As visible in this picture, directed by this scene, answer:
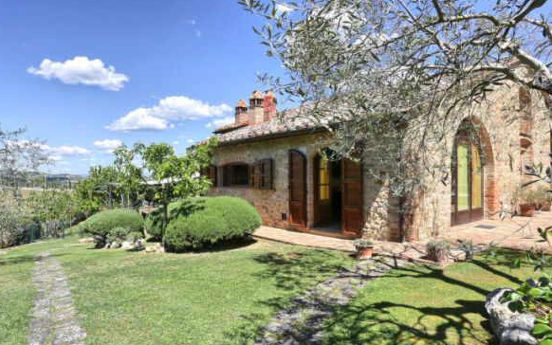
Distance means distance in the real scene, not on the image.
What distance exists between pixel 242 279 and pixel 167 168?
3666 millimetres

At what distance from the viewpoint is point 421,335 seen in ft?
11.1

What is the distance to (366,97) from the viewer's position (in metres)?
4.40

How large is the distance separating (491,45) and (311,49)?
6.09 feet

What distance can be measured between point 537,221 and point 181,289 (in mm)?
11088

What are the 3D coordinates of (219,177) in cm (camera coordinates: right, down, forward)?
(-253, 24, 1353)

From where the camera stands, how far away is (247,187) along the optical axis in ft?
40.0

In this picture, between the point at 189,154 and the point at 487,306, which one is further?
the point at 189,154

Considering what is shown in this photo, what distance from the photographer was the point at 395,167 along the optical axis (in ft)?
19.0

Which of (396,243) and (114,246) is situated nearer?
(396,243)

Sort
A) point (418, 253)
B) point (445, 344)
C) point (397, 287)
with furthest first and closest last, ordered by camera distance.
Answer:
point (418, 253) → point (397, 287) → point (445, 344)

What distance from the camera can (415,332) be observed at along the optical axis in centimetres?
344

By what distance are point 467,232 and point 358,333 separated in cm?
663

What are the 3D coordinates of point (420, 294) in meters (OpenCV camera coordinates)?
(2.13, 1.80, 4.53)

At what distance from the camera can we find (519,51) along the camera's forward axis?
3.52 meters

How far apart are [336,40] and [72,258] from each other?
8.56m

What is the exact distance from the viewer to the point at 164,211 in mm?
8305

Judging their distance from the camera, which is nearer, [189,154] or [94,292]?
[94,292]

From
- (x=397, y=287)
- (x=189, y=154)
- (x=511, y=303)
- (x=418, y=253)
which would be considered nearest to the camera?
(x=511, y=303)

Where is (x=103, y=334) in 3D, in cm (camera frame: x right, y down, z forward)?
(-200, 188, 347)

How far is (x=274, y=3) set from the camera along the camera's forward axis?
3237mm

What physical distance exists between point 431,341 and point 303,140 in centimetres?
694

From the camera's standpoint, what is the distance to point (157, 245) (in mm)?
8708
